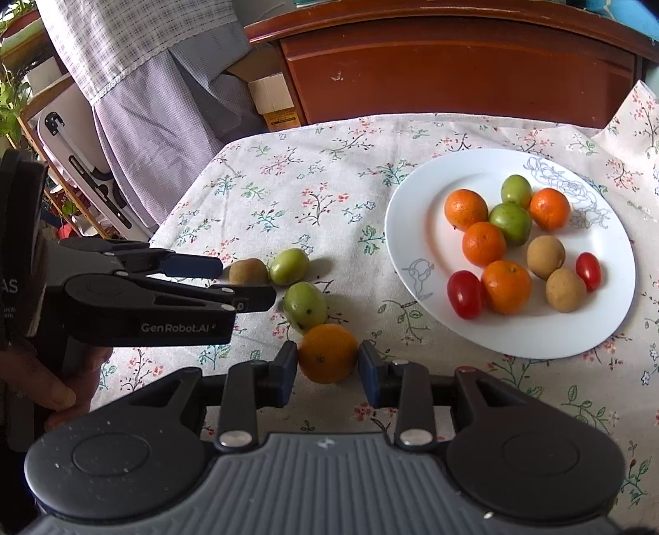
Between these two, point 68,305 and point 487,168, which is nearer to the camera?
point 68,305

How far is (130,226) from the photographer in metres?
0.74

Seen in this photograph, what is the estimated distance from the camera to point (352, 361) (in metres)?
0.14

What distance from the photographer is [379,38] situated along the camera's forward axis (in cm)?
25.2

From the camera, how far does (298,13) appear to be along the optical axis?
0.24 m

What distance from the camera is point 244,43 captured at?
1.622ft

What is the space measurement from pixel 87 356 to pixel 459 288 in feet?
0.65

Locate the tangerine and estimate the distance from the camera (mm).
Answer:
(328, 353), 136 mm

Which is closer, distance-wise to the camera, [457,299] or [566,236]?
[457,299]

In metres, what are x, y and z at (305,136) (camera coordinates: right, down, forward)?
(-0.025, -0.180, 0.364)

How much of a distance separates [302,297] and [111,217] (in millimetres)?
779

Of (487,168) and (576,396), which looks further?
(487,168)

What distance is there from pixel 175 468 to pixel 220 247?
254 millimetres

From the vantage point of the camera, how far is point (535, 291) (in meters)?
0.16

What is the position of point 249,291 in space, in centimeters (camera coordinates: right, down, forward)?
(-4.6, 0.9, 18.4)

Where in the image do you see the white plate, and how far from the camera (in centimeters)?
[416,255], 19.8 centimeters

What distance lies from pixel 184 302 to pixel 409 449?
4.89 inches

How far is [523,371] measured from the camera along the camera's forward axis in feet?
0.46

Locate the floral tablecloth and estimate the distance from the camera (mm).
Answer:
(330, 173), 304 mm

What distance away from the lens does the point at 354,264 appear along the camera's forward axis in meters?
0.22
